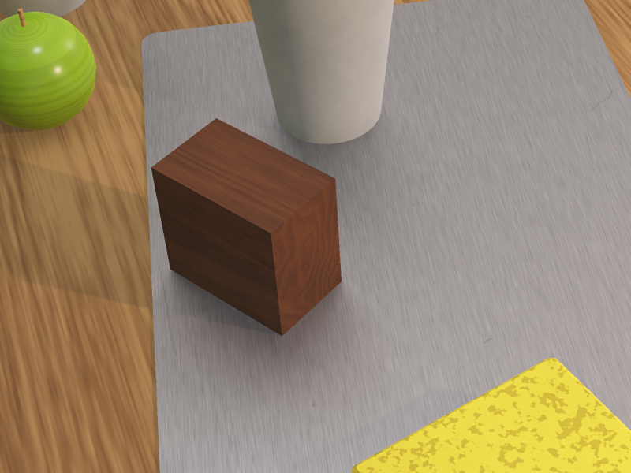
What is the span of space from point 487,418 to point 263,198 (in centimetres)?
13.9

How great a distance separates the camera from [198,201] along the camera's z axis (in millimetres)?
589

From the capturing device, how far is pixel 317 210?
587mm

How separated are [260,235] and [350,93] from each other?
0.139 m

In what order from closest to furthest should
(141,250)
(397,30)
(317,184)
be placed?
1. (317,184)
2. (141,250)
3. (397,30)

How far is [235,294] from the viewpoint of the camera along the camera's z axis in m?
0.617

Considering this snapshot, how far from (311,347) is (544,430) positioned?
128 mm

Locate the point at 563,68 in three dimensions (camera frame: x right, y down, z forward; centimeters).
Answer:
(13.9, -9.4, 74.3)

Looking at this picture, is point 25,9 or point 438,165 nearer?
point 438,165

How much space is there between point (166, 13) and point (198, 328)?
0.863ft

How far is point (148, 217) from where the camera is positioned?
67.5 centimetres

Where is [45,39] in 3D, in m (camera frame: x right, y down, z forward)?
(-0.142, -0.103, 0.694)

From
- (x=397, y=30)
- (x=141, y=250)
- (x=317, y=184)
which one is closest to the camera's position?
(x=317, y=184)

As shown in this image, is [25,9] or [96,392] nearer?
[96,392]

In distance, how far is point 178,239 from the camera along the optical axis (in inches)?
24.49

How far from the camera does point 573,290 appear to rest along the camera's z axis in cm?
62.1

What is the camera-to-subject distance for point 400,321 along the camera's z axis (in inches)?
24.13

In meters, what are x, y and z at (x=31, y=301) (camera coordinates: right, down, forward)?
(-0.136, 0.031, 0.637)

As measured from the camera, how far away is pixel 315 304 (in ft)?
2.041

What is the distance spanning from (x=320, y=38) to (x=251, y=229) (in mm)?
125

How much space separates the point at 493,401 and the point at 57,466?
7.40 inches

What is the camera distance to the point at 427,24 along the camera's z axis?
2.559 feet

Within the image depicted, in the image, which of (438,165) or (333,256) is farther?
(438,165)
